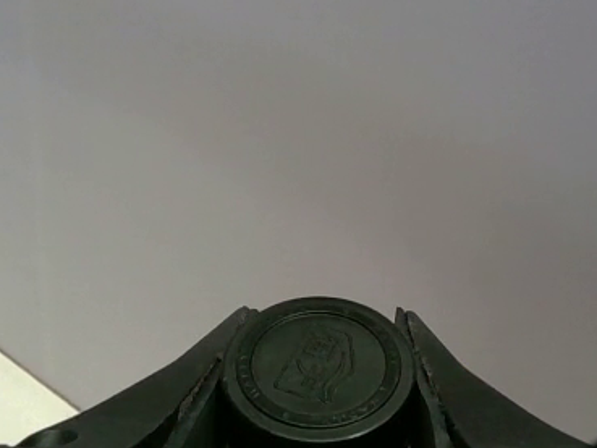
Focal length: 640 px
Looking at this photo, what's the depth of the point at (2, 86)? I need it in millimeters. About 434 mm from the camera.
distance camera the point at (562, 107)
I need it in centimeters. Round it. It's 23 cm away.
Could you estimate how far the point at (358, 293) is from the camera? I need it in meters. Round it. Close to 0.33 m.
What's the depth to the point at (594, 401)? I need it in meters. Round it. Close to 0.27 m.
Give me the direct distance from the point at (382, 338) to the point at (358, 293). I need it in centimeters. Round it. Looks like 22 cm.
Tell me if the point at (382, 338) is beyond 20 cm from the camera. nope
